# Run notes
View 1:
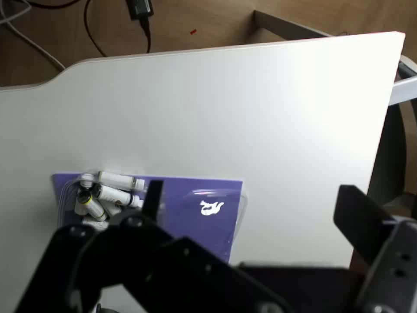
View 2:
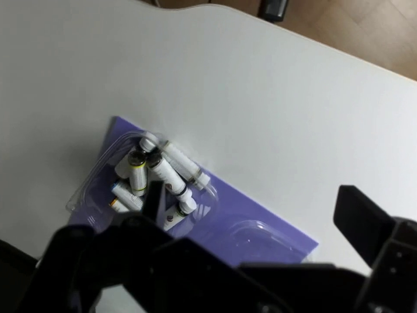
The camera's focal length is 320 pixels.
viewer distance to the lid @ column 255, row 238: 46.5 centimeters.
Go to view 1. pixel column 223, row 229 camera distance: 62.3 centimeters.
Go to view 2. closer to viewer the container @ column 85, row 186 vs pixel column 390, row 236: Pixel column 390, row 236.
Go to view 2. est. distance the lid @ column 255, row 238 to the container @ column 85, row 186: 27.3 centimeters.
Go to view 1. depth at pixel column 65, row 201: 55.3 centimeters.
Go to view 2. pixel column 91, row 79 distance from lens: 42.1 centimeters.
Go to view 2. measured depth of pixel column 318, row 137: 39.1 centimeters.
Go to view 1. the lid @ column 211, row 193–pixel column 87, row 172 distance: 22.0 centimeters.
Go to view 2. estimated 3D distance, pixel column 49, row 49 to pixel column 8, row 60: 7.1 centimeters.
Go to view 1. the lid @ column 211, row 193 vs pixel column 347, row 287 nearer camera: Pixel column 347, row 287.
